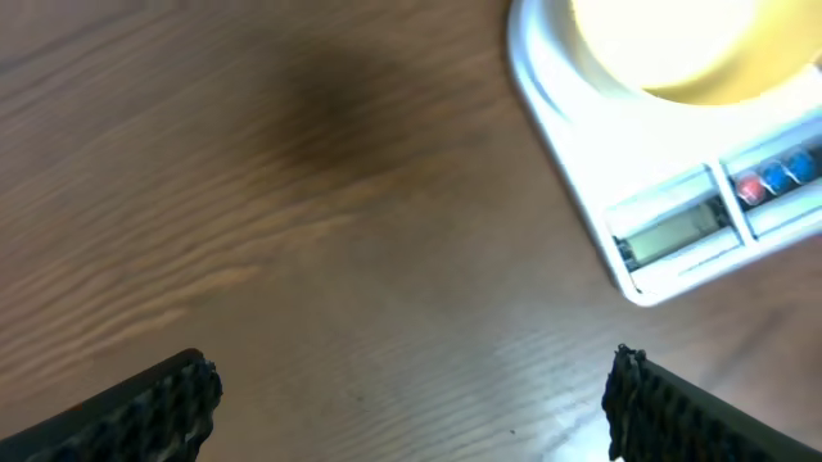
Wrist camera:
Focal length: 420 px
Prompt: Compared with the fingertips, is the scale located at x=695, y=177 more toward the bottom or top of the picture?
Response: The scale located at x=695, y=177 is nearer the top of the picture than the fingertips.

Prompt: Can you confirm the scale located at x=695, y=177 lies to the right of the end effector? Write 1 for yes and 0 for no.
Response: 1

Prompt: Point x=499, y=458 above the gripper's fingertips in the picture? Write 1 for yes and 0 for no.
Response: 0.

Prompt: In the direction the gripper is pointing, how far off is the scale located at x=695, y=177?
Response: I'd say 16.0 cm.

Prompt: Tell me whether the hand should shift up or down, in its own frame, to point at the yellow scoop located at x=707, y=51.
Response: Move the gripper up.

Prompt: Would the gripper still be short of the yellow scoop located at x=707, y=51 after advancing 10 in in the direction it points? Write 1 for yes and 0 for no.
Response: 0

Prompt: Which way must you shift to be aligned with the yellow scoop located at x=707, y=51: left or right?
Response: That's right.

